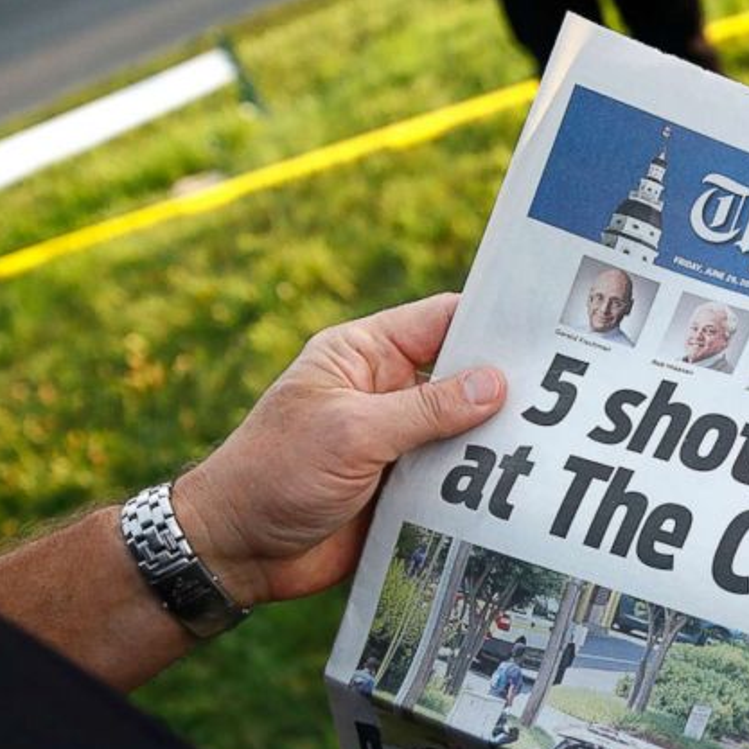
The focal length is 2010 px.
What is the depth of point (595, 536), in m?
0.74
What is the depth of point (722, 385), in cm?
75.6
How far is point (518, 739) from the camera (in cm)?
71.9
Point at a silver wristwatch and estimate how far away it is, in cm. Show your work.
Pixel: (175, 564)
Edges: (132, 498), (220, 633)
Size in pixels = sqrt((220 - 132)^2 + (633 - 498)^2) = 161 px
Actual size ≈ 6.5 cm
Depth = focal length * actual size / size in pixels = 2010 * 6.5 / 161 = 81.1 cm
